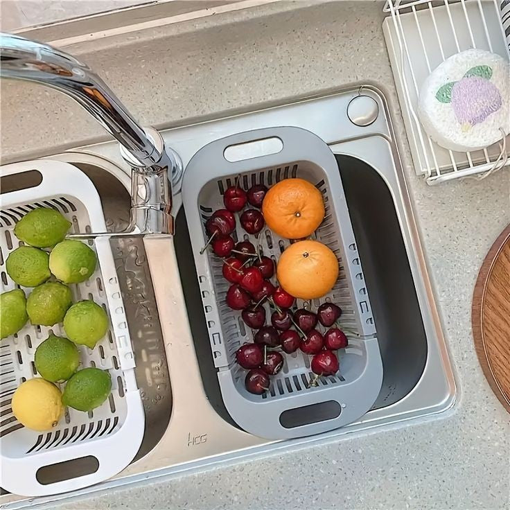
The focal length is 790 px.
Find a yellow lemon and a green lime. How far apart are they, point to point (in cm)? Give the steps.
Yellow lemon: pixel (37, 405), depth ≈ 86.8 cm
Green lime: pixel (42, 227), depth ≈ 88.4 cm
Gap in the image plane ≈ 19.5 cm
Depth gap = 88.4 - 86.8 = 1.6 cm
Straight-line distance = √(gap in the image plane² + depth gap²) = √(19.5² + 1.6²) = 19.6 cm
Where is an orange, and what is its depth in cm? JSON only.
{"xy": [293, 208], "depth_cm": 87.7}
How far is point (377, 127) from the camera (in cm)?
91.4
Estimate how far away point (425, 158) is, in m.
0.86
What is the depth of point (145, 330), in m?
0.95
